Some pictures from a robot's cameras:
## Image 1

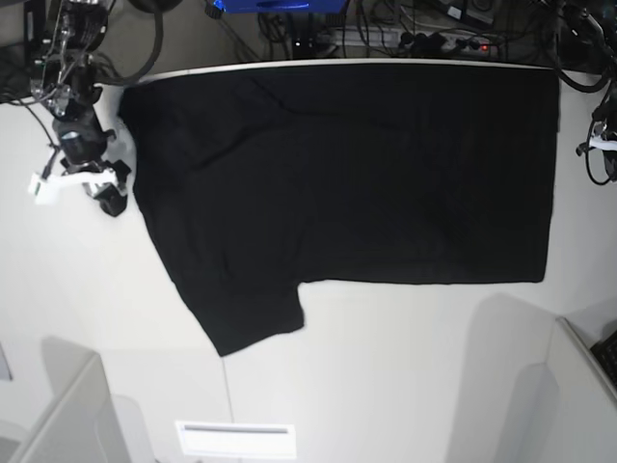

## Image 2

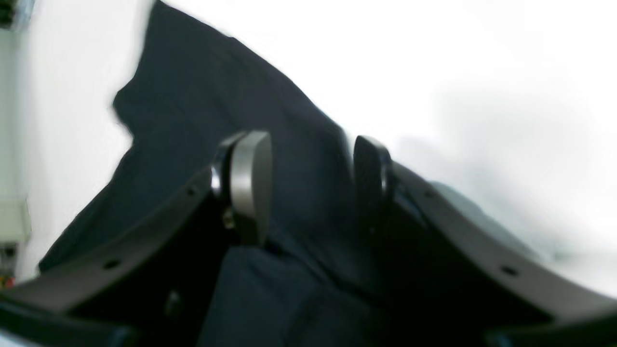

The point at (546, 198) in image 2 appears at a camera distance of 149 mm.
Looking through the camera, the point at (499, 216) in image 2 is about 160 mm away.
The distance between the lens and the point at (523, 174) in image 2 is 155 mm.
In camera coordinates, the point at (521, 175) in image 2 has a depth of 156 mm.
